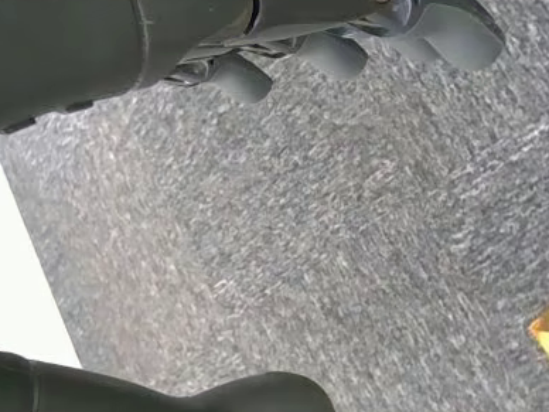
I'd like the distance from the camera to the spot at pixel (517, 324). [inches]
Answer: 26.4
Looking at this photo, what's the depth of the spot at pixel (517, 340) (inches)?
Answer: 26.5
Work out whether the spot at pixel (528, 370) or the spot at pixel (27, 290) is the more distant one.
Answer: spot at pixel (27, 290)
